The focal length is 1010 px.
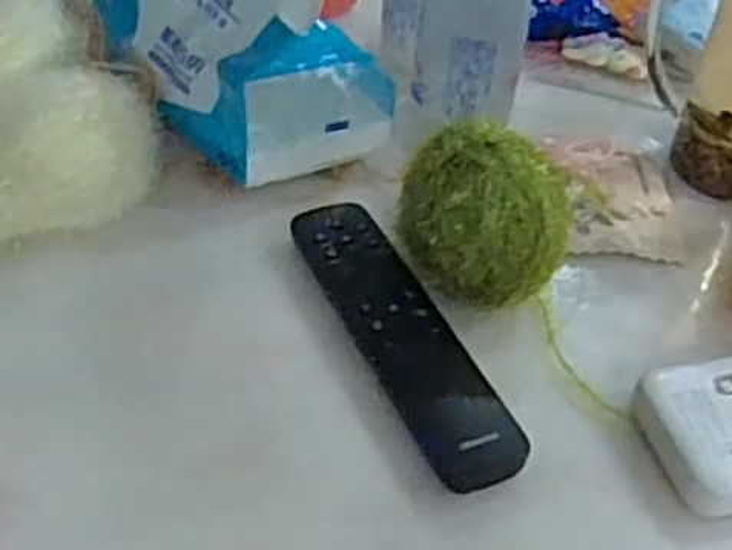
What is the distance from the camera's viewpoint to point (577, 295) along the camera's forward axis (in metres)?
0.483

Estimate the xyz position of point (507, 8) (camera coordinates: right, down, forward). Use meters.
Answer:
(0.074, -0.140, 0.534)

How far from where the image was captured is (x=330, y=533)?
1.239 feet

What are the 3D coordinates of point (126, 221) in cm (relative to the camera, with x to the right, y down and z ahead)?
(-11.6, -2.6, 49.6)

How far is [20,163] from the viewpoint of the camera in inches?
18.42

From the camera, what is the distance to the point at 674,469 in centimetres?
40.7

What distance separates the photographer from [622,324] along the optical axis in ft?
1.552

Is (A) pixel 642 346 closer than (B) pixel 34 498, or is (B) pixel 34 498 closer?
(B) pixel 34 498

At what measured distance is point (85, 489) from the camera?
387 mm

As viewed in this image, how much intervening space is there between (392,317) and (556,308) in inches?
3.20

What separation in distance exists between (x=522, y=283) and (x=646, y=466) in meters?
0.094

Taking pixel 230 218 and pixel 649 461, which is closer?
pixel 649 461

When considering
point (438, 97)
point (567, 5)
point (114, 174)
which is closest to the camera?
point (114, 174)

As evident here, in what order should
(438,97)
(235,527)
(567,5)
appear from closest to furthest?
(235,527), (438,97), (567,5)

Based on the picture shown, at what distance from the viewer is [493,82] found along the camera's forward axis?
1.801ft

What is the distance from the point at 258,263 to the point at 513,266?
0.398 ft

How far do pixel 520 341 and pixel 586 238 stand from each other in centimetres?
8.6

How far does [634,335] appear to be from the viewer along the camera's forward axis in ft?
1.538

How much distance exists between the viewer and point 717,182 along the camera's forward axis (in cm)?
55.1

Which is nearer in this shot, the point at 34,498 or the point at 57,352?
the point at 34,498

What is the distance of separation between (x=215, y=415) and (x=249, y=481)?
0.037 metres

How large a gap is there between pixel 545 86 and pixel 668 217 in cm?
14.4

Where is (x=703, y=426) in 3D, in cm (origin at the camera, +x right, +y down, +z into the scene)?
(13.6, 6.1, 40.5)
